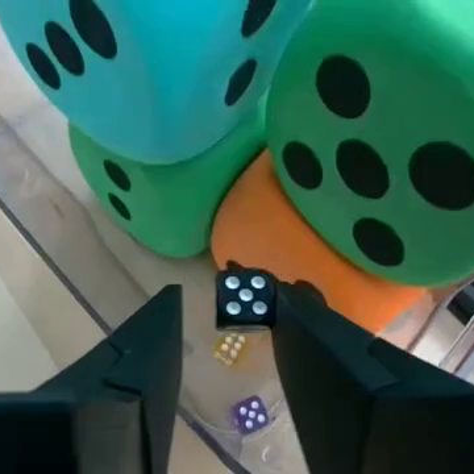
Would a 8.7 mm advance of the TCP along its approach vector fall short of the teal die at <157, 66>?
Yep
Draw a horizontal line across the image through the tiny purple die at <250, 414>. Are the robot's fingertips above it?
Yep
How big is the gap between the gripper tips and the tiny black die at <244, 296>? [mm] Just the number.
4
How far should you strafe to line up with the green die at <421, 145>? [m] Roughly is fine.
right: 0.04
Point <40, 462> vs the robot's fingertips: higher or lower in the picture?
Lower
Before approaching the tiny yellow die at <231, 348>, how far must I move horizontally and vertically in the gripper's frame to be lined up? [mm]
right: 9 / down: 72
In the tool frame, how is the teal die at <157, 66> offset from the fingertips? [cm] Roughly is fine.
left: 2 / up: 6 / forward: 2
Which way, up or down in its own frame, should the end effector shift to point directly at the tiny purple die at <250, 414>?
down
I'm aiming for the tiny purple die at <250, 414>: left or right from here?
right
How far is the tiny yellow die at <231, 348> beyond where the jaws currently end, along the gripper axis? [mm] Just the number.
86
